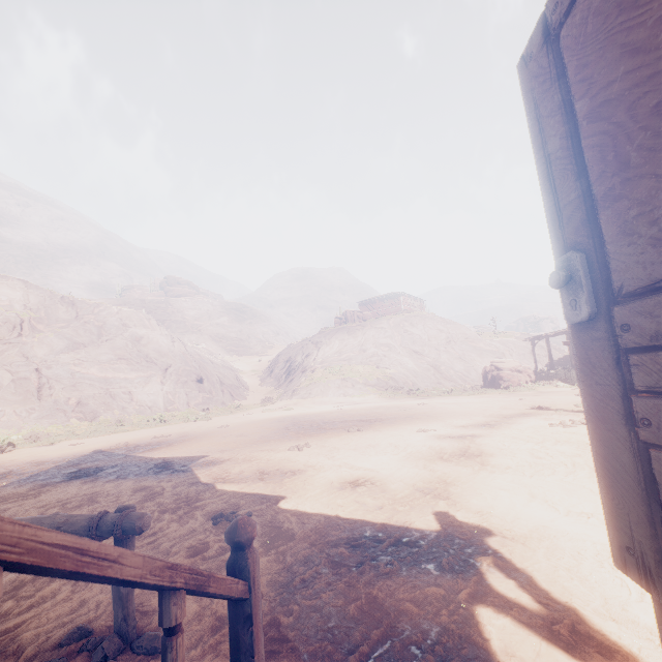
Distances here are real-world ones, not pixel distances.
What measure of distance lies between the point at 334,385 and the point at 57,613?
75.8 feet

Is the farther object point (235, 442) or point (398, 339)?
point (398, 339)

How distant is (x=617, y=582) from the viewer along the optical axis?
2.55 metres

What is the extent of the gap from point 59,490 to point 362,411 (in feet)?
40.5

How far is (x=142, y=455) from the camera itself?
32.5 feet

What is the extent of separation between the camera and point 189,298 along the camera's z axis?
66625mm

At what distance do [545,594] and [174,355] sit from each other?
2980cm

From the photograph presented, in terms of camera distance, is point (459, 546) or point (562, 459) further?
point (562, 459)

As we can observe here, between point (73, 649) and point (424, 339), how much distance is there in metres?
33.1

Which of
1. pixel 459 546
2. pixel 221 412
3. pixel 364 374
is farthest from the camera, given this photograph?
pixel 364 374

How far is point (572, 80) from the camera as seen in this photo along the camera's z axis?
1213 millimetres

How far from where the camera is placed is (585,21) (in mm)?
1118

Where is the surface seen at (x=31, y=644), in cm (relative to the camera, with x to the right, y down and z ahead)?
(-222, 232, 245)

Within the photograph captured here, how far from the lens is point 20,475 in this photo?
28.6 feet

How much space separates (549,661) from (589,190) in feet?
8.46

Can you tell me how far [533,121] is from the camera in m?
1.49

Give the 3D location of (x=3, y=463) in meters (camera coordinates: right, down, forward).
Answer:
(-10.23, 4.15, 10.34)

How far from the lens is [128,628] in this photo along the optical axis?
241 cm

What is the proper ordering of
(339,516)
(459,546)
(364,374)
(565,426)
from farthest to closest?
(364,374) → (565,426) → (339,516) → (459,546)

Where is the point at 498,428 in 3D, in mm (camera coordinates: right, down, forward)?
(4361, 2552, 8641)

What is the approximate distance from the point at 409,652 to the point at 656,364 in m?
2.29

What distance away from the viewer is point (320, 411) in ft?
61.7

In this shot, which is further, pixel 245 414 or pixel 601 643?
pixel 245 414
